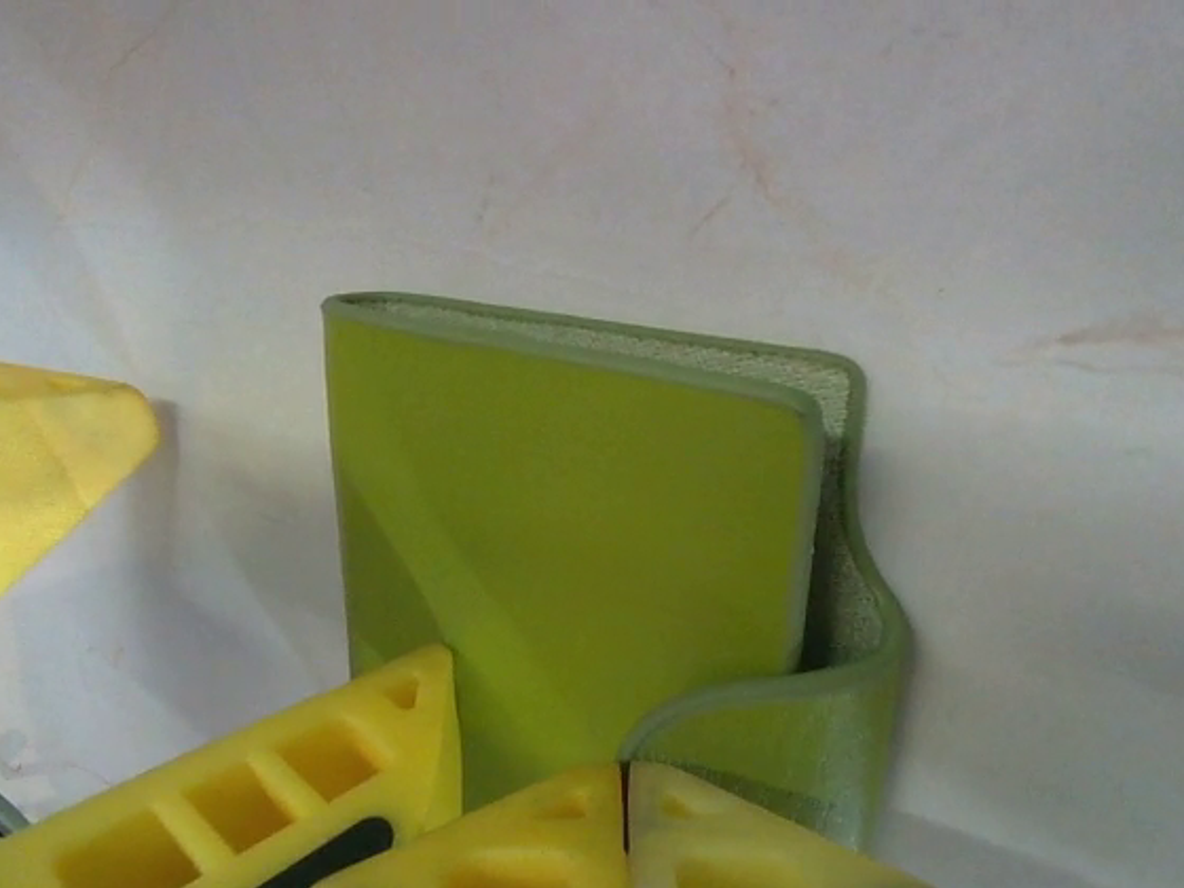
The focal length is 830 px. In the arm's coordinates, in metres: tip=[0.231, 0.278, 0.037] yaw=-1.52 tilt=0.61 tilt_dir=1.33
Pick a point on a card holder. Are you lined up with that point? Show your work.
Card holder: at (578, 510)
Where the gripper would land if lowered vertically: (727, 707)
Gap right in the picture ~ -0.014 m
Gap up in the picture ~ 0.030 m
Picture right, in the arm's axes = (cos(yaw), sin(yaw)) = (cos(-1.52), sin(-1.52)) = (0.051, -0.999)
Picture up, in the arm's axes = (-sin(yaw), cos(yaw)) = (0.999, 0.051)
Move = gap right * picture right + gap up * picture up = -0.014 * (0.051, -0.999) + 0.030 * (0.999, 0.051) = (0.029, 0.016) m
New position = tip + move = (0.231, 0.278) + (0.029, 0.016) = (0.260, 0.294) m
Length of the move = sqrt(0.029**2 + 0.016**2) = 0.033 m
Lined up (within 0.02 m)? 0.033 >= 0.02, so no
